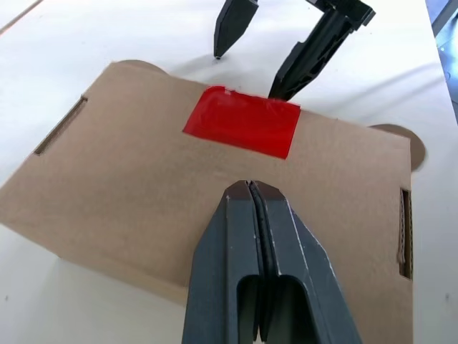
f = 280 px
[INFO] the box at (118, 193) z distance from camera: 10 cm
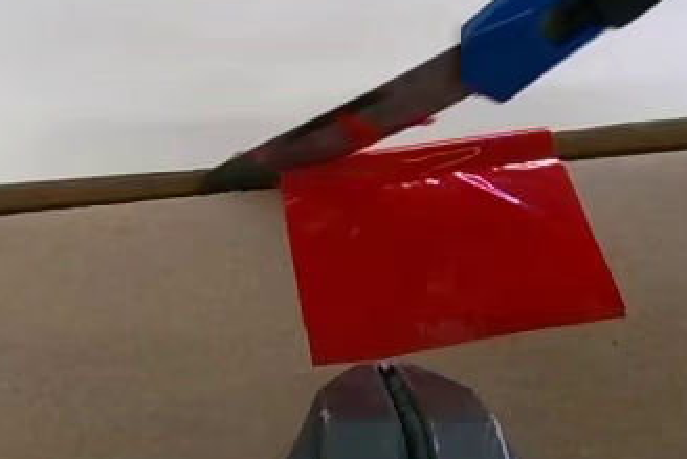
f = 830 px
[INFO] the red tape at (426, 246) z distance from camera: 12 cm
